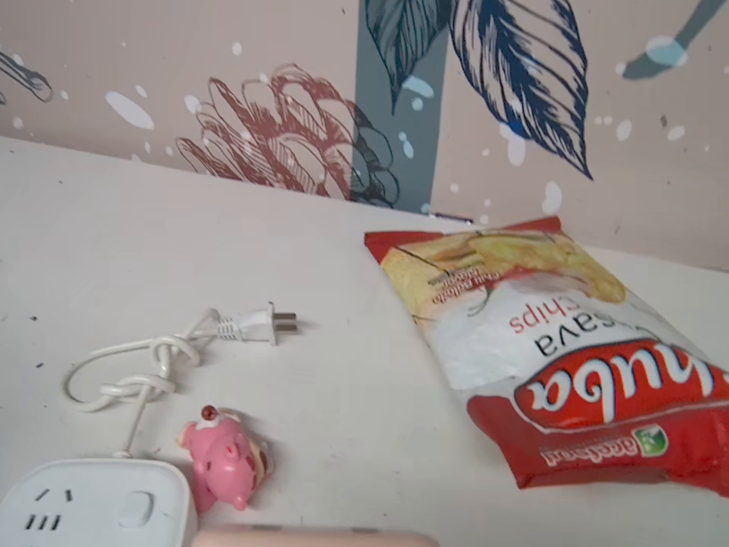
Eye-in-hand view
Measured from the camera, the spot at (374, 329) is 39 cm away.
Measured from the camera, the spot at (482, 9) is 47 cm away.
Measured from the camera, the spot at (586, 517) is 29 cm away.
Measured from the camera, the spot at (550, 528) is 28 cm away.
